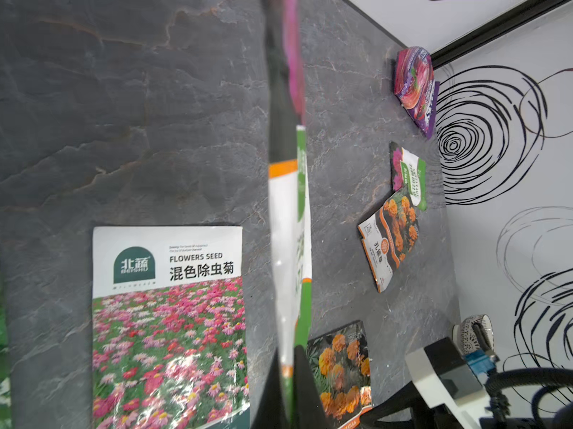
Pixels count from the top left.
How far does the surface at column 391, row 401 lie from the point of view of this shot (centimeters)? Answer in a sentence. The distance between the lens and the surface at column 391, row 401 is 26.6 centimetres.
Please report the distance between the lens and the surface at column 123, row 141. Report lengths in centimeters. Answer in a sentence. The distance from the camera to the surface at column 123, row 141 is 17.6 centimetres.
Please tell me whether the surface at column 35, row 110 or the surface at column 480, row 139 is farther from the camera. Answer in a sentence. For the surface at column 35, row 110 versus the surface at column 480, row 139, the deeper object is the surface at column 480, row 139.
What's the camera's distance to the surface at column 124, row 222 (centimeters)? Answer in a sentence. Measured from the camera, the surface at column 124, row 222 is 17.2 centimetres away.
